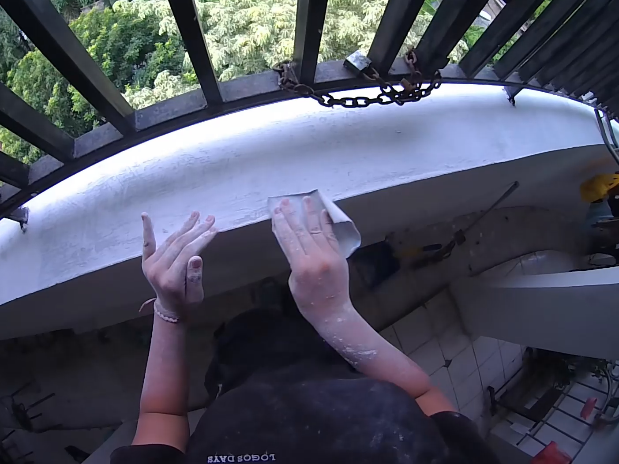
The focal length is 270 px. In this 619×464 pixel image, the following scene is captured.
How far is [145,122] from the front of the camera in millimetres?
273

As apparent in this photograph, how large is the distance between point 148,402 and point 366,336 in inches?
13.59

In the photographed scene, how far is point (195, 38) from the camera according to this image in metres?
0.178

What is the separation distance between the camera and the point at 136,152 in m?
0.366

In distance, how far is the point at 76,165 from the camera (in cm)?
26.9

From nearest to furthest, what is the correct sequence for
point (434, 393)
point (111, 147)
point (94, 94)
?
1. point (94, 94)
2. point (111, 147)
3. point (434, 393)

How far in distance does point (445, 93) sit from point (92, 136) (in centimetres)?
62.1

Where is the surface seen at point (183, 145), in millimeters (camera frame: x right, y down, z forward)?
(-194, -135, 375)

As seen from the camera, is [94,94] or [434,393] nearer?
[94,94]

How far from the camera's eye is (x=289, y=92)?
300mm

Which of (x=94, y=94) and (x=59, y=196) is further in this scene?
(x=59, y=196)

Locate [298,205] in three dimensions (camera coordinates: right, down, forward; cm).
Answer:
(-1.4, -3.5, 36.3)

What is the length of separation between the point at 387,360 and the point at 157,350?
329 mm

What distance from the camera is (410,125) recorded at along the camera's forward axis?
422 mm

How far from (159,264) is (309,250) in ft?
0.596

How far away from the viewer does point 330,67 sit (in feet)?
1.036

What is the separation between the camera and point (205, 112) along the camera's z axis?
29.3 centimetres

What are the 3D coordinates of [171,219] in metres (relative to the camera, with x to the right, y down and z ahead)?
(-0.195, -0.017, 0.349)

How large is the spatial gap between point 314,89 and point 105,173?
0.362 m

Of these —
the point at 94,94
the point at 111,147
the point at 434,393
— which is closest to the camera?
the point at 94,94

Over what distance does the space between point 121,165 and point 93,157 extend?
0.277 feet

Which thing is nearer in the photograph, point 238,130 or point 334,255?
point 334,255

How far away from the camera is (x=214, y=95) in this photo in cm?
26.7
